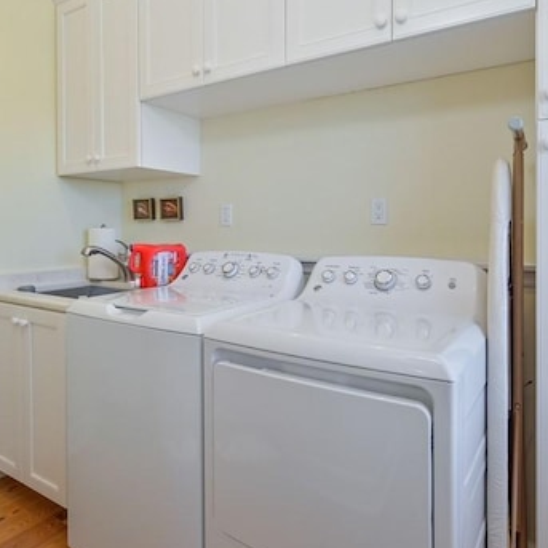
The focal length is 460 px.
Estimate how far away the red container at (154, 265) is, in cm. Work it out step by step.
Opposite edges: (127, 258), (187, 258)
Real span ≈ 28.4 cm
Span in the image = 187 - 127 = 60 px
Distance = focal length · real span / span in the image = 460 · 28.4 / 60 = 217.7 cm
